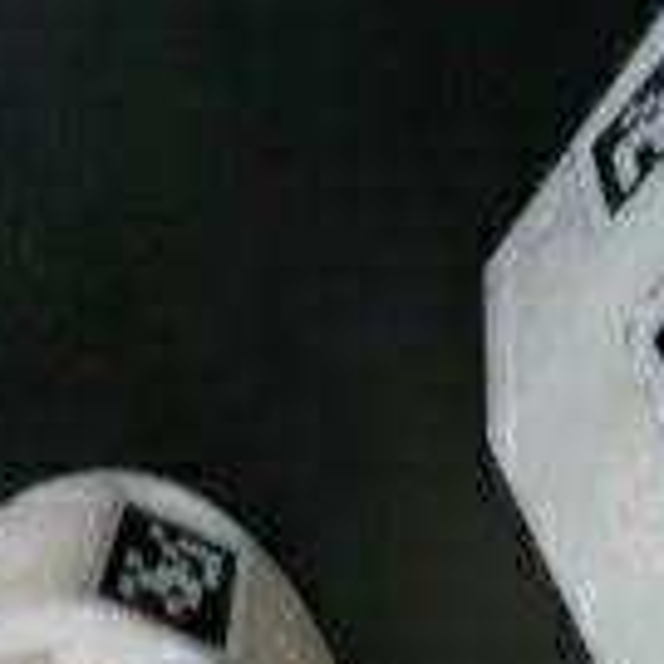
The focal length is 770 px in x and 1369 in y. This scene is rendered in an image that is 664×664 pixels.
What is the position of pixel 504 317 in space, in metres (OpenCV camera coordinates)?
(0.026, -0.001, 0.118)

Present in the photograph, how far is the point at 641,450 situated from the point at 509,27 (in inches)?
1.84

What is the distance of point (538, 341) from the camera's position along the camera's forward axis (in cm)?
10.6

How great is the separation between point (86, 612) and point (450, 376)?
67 mm

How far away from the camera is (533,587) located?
146 mm

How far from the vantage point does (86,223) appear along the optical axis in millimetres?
133

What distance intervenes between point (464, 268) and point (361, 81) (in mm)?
26

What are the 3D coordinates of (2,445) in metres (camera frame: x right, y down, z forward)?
(-0.060, 0.012, 0.138)

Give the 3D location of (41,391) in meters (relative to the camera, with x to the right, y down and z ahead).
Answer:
(-0.052, 0.006, 0.137)

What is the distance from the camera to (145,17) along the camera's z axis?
5.09 inches

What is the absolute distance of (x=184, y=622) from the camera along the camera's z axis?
0.372 feet

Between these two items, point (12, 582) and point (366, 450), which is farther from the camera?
point (366, 450)

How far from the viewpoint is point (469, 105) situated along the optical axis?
134mm

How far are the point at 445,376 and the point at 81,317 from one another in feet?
0.213

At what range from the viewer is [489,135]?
0.135 metres

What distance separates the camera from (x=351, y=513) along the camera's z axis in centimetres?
14.3

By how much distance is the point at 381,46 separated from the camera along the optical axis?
132mm

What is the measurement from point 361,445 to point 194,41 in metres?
0.049

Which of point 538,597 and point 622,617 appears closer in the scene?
point 622,617

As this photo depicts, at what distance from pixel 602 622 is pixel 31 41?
0.338 feet
